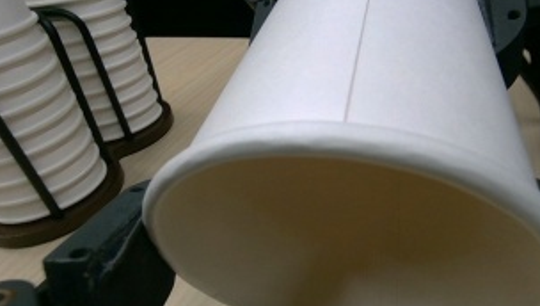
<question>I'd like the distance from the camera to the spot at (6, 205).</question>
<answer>26.5 cm</answer>
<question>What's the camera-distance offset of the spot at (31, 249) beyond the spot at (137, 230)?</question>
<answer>19.9 cm</answer>
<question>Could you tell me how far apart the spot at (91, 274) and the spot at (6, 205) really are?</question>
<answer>24.5 cm</answer>
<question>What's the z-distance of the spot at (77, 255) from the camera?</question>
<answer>6.9 cm</answer>
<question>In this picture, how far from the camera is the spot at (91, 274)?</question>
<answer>6.6 cm</answer>
